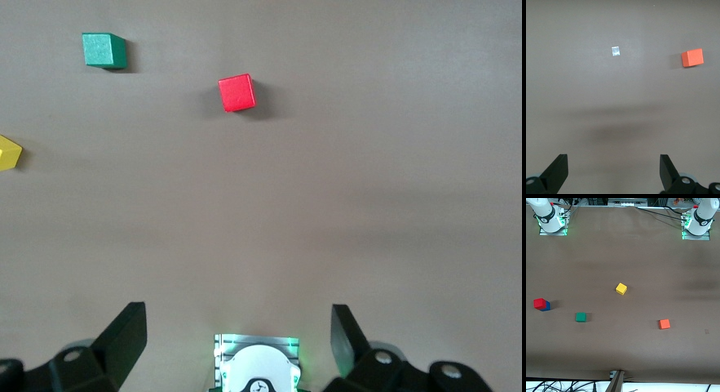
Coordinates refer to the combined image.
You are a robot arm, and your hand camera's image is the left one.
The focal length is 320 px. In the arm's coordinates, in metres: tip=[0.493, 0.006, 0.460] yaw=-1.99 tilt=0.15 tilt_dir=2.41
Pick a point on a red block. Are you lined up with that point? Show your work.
Red block: pixel (236, 92)
Where the gripper would land: (265, 167)
Gap right in the picture ≈ -0.042 m
Gap up in the picture ≈ 0.134 m
Picture right, in the arm's axes = (cos(yaw), sin(yaw)) = (cos(-1.99), sin(-1.99)) = (-0.407, -0.913)
Picture up, in the arm's axes = (-sin(yaw), cos(yaw)) = (0.913, -0.407)
Move = gap right · picture right + gap up · picture up = -0.042 · (-0.407, -0.913) + 0.134 · (0.913, -0.407) = (0.139, -0.016) m
Goal = tip + move = (0.493, 0.006) + (0.139, -0.016) = (0.632, -0.010) m
Length of the move = √(0.139² + (-0.016)²) = 0.140 m
Lined up (within 0.02 m)? 0.140 ≥ 0.02, so no
